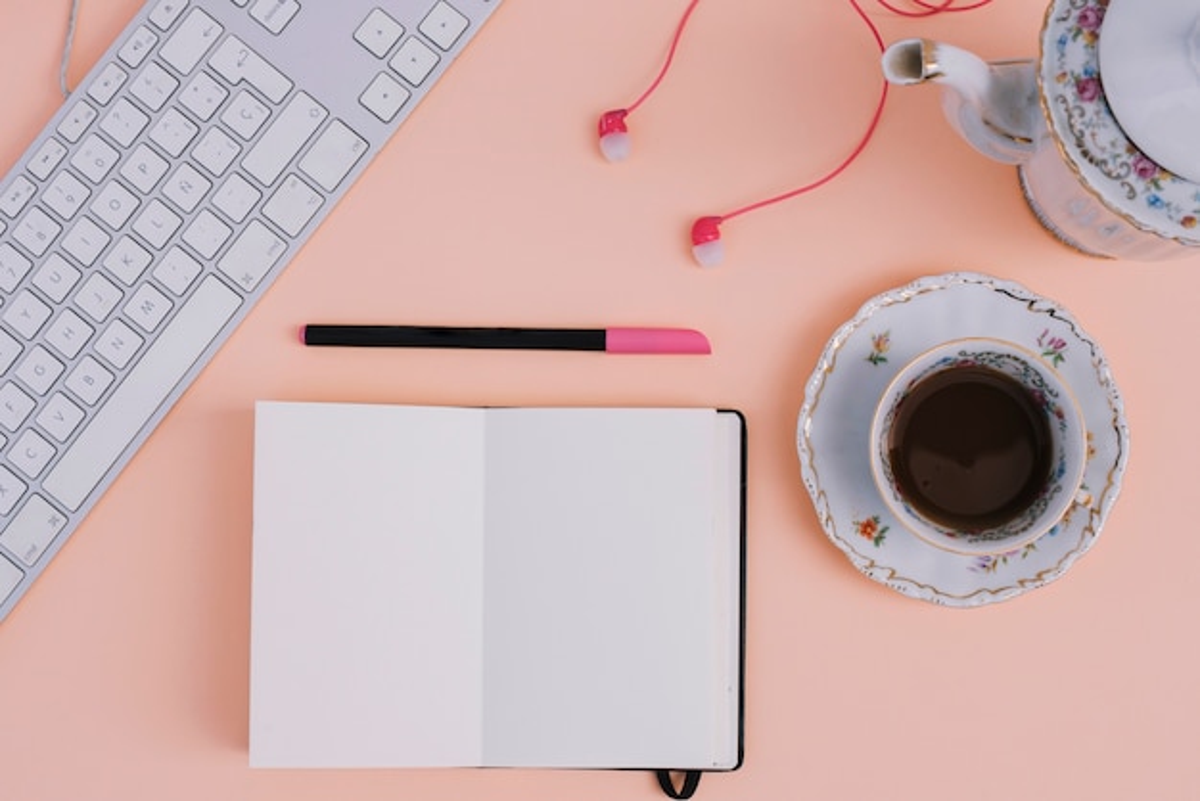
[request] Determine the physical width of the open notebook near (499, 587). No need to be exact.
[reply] About 190 mm, judging by the image.
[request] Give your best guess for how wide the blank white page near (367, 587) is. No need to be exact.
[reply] 87 mm wide.
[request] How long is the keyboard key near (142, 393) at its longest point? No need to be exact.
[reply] 107 mm end to end.
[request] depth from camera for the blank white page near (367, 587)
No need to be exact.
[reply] 634 mm.
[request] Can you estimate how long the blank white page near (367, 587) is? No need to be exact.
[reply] around 139 mm
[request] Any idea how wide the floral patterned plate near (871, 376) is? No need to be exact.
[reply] Best guess: 128 mm.
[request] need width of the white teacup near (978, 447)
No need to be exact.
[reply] I'd estimate 83 mm.
